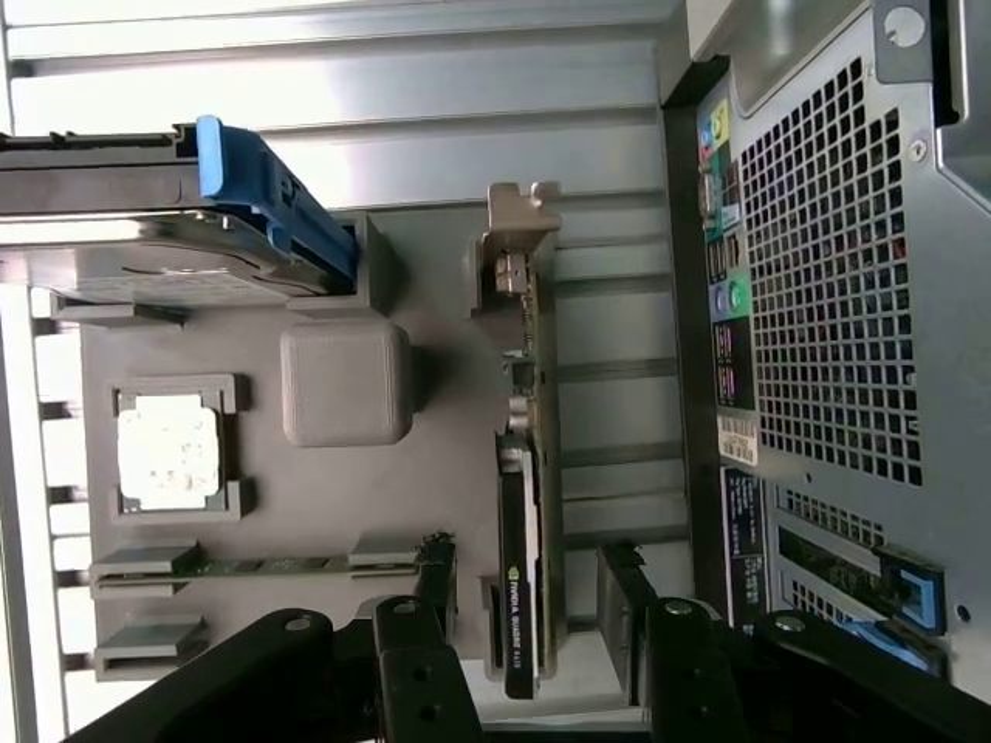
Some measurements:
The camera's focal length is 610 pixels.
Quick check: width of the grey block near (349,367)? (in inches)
Around 1.2 in
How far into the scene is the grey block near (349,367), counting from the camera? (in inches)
Around 5.5 in
